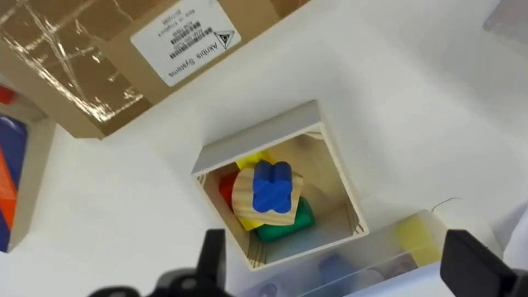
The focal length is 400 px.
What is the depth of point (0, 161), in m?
0.366
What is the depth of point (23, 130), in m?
0.345
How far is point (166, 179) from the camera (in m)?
0.453
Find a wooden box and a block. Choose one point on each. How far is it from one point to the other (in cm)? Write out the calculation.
Wooden box: pixel (289, 135), depth ≈ 35.3 cm
Block: pixel (270, 233), depth ≈ 44.8 cm
Gap across the image ≈ 9.6 cm
Depth gap = 44.8 - 35.3 = 9.5 cm
Total distance = √(gap across the image² + depth gap²) = √(9.6² + 9.5²) = 13.5 cm
